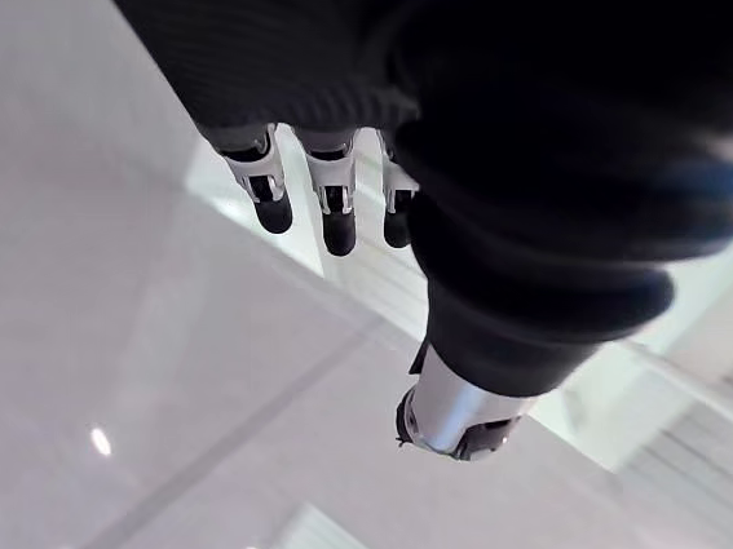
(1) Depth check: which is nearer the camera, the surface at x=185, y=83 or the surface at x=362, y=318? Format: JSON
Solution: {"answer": "surface at x=185, y=83"}
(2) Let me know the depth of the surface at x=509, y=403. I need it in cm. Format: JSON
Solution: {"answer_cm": 8.7}
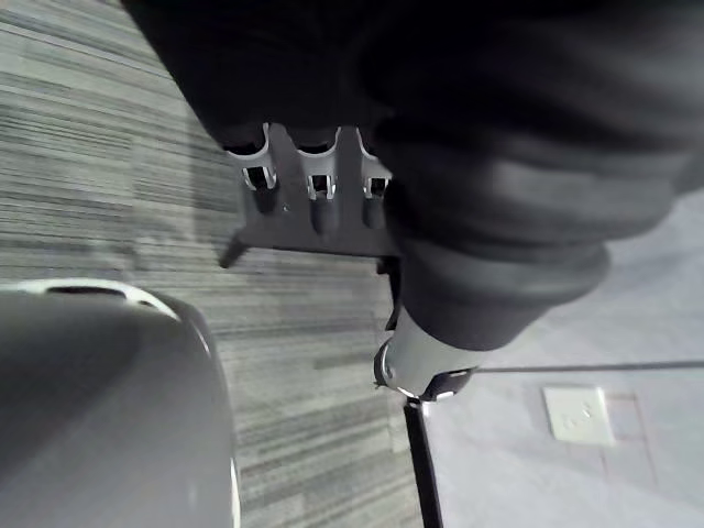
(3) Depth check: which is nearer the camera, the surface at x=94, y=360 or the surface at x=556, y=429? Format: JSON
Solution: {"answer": "surface at x=94, y=360"}
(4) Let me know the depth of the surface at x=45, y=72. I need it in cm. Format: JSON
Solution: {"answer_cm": 49.7}
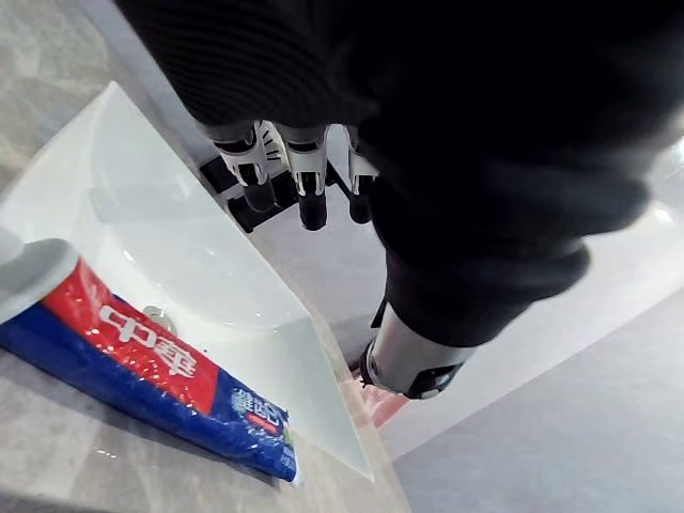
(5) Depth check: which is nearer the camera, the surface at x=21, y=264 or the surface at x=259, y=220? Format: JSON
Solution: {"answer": "surface at x=21, y=264"}
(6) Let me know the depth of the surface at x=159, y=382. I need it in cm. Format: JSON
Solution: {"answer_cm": 13.0}
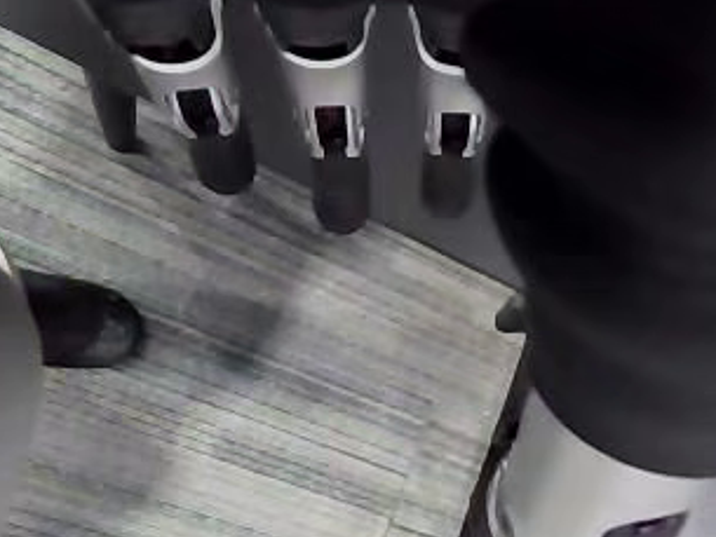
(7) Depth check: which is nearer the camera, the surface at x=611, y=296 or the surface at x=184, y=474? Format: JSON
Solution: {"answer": "surface at x=611, y=296"}
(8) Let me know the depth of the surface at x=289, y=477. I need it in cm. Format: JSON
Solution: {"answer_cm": 62.0}
